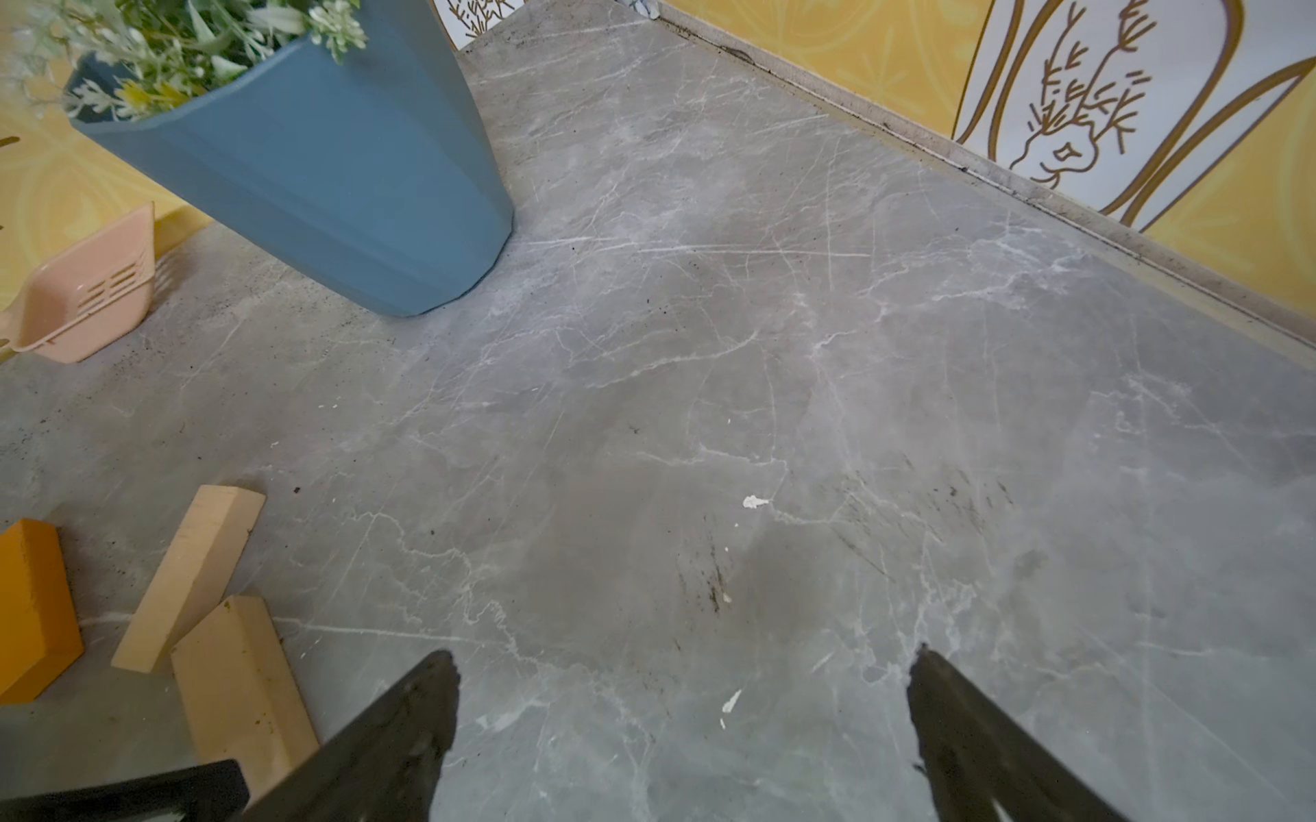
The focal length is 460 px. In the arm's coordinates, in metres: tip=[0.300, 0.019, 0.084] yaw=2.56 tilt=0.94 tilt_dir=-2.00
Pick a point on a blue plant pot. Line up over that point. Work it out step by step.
Blue plant pot: pixel (340, 161)
Going straight down, the gripper lands at: (720, 670)
Offset right in the picture ≈ -0.129 m
Offset up in the picture ≈ 0.164 m
Picture right, in the arm's axes = (cos(yaw), sin(yaw)) = (cos(2.56), sin(2.56)) = (-0.836, 0.549)
Picture up, in the arm's axes = (-sin(yaw), cos(yaw)) = (-0.549, -0.836)
Move = offset right × picture right + offset up × picture up = -0.129 × (-0.836, 0.549) + 0.164 × (-0.549, -0.836) = (0.018, -0.208) m
New position = tip + move = (0.300, 0.019) + (0.018, -0.208) = (0.318, -0.189) m
Distance to move = √(0.018² + (-0.208)²) = 0.209 m
Lined up before moving (within 0.02 m)? 0.209 ≥ 0.02, so no
